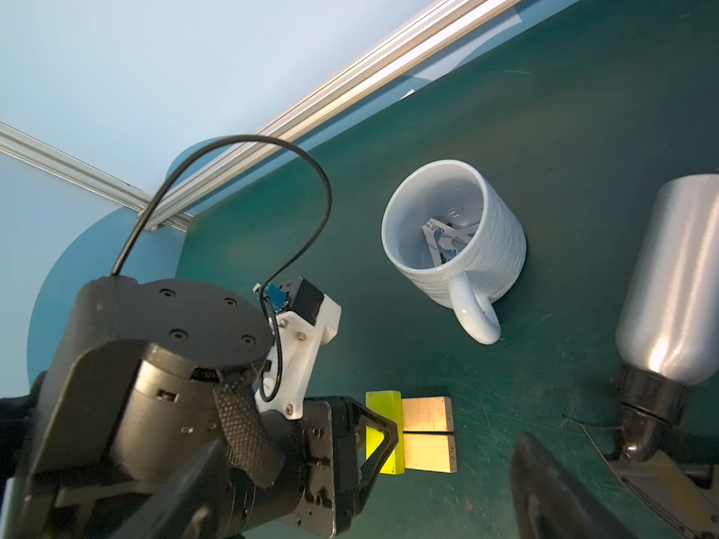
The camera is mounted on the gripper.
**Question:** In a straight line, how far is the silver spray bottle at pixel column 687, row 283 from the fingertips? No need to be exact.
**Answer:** roughly 21 centimeters

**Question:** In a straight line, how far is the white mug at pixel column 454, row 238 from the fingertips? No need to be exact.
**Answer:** roughly 25 centimeters

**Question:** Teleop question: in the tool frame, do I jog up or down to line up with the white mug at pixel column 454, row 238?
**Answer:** down

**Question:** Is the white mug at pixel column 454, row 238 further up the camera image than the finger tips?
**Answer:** yes

